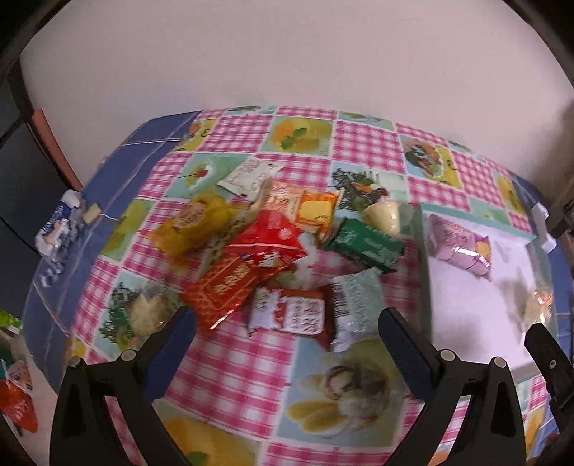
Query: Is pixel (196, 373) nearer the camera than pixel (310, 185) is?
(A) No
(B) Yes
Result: (B)
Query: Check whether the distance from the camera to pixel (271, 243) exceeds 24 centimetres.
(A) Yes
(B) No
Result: (B)
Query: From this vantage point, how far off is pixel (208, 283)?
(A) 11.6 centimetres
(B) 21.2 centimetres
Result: (B)
